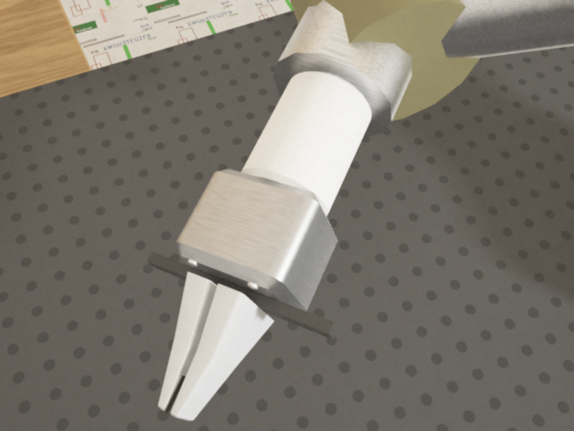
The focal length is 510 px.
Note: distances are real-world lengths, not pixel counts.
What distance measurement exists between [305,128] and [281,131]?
0.012 meters

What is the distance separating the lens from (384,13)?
0.249 meters

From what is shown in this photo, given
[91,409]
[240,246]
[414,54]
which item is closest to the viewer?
[240,246]

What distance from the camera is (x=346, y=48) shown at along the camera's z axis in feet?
0.842

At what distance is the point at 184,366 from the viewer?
22.9 centimetres

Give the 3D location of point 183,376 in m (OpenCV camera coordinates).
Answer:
(-0.047, 0.073, 0.229)

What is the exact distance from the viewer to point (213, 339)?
0.225 m

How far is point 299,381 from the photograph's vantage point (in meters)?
0.358

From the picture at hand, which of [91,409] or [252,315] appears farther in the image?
[91,409]

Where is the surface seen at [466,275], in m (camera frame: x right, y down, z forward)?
(0.140, 0.047, 0.397)

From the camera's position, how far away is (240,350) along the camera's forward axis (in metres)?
0.241

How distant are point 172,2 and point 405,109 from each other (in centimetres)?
140.1

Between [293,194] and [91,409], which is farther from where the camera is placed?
[91,409]

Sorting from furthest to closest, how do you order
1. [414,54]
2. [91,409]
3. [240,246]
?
[91,409]
[414,54]
[240,246]

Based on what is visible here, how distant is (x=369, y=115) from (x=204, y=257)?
11.9cm

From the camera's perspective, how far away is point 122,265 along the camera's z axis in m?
0.395

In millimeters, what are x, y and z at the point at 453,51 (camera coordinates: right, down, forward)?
(92, -90, 280)

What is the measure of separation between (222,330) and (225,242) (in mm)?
39

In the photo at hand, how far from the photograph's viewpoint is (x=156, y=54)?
496 millimetres

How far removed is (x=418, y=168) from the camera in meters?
0.441

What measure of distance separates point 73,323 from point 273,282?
22.1 cm

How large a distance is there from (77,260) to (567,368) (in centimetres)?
37.5
